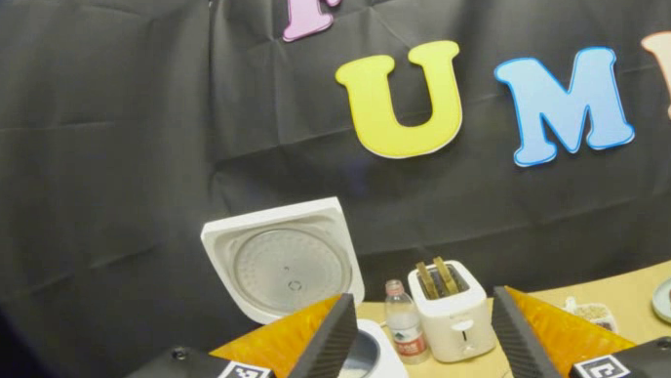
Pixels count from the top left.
<question>What is the distance between the camera and the toaster at (452,309)?</question>
<answer>49.7 cm</answer>
<question>For this image, determine the depth of the point at (553,354).</question>
<answer>7.2 cm</answer>
<question>Which is nearer to us in this shot, the bottle at (405,322) or the point at (264,105)?</question>
<answer>the bottle at (405,322)</answer>
<question>Looking at this photo, what's the depth of the point at (484,296)?</question>
<answer>49.6 cm</answer>
<question>Which is the closer of the two, the point at (303,296) or the point at (189,92)?</question>
<answer>the point at (303,296)</answer>
<question>How far do you reckon the point at (189,92) is from the bottle at (405,322)?</question>
<answer>105.2 cm</answer>
<question>Find the depth of the point at (213,279).</question>
<answer>96.7 cm</answer>
